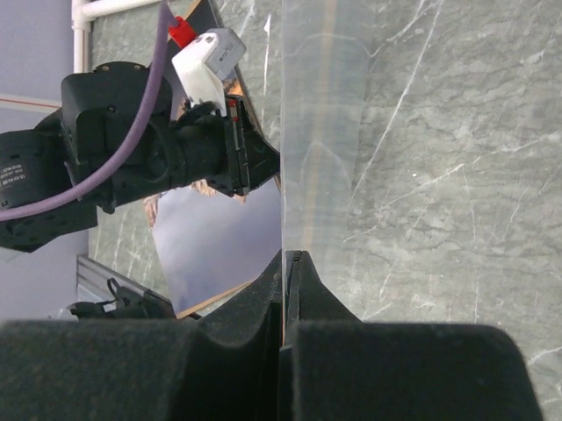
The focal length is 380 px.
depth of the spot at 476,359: 30 millimeters
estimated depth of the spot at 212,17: 537 millimeters
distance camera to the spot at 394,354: 31 millimeters
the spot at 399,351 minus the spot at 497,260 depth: -286 millimeters
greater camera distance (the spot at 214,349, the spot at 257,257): the spot at 257,257
